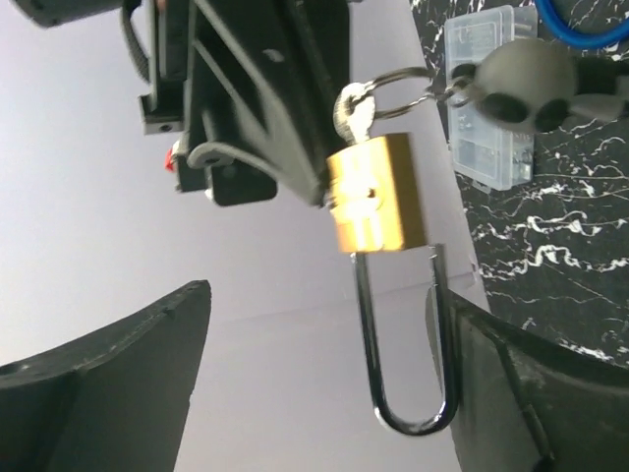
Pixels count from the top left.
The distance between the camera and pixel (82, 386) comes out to 7.3 centimeters.
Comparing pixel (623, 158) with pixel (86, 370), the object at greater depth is pixel (623, 158).
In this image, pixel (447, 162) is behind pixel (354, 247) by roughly 62.6 centimeters.
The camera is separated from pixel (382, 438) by 68.9 centimeters.
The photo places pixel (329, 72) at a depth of 12.9 centimeters.
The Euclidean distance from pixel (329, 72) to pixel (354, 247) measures 5.6 centimeters.
